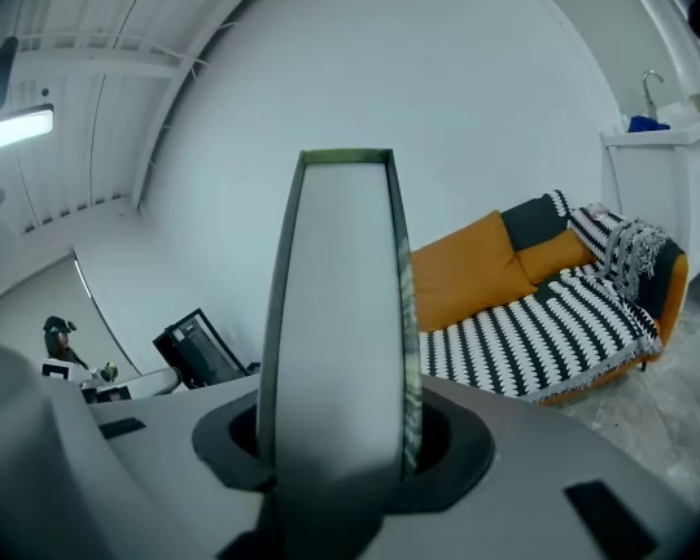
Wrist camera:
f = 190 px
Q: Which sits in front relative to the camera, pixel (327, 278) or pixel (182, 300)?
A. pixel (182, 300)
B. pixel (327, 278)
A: B.
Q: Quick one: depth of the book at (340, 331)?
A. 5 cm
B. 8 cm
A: B.
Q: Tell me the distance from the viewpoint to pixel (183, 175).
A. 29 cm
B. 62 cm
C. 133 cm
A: C.
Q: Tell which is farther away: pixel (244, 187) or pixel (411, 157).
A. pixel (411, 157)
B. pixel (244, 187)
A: B.
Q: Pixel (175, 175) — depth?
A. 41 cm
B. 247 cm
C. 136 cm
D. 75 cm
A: C.
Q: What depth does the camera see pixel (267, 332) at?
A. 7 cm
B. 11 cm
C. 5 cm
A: A.
